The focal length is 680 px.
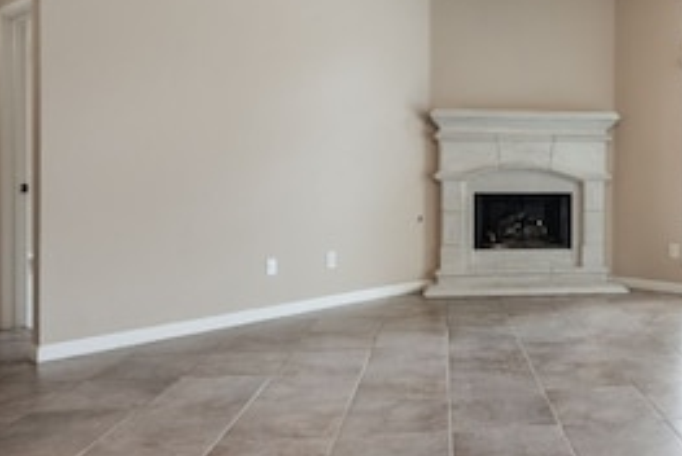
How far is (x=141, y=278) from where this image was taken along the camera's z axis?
508 cm

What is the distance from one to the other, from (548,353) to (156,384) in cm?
224

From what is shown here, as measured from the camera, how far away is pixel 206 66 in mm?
5271

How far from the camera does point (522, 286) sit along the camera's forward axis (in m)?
6.47

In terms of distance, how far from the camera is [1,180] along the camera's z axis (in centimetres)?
593

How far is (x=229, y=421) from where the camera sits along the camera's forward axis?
3.45 metres

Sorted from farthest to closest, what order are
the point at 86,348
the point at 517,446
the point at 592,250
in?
the point at 592,250 → the point at 86,348 → the point at 517,446

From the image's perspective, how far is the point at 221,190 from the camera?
17.9 ft

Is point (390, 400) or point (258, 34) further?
point (258, 34)

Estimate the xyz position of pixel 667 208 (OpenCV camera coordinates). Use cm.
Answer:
(320, -18, 605)

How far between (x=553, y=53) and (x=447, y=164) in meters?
1.59

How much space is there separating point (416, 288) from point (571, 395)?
11.0 ft

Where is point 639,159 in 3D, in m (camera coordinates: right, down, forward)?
(3.00, -0.68, 6.25)

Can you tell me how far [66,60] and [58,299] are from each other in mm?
1448

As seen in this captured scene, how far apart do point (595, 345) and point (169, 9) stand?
3.70 metres

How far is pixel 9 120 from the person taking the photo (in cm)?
587

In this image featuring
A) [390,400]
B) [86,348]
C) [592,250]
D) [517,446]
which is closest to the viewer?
[517,446]

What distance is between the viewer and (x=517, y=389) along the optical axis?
3538 millimetres

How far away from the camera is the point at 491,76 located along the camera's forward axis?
6630 millimetres

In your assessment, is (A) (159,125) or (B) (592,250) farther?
(B) (592,250)

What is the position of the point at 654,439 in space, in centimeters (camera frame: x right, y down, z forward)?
(134, 91, 270)

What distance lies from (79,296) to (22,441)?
149cm
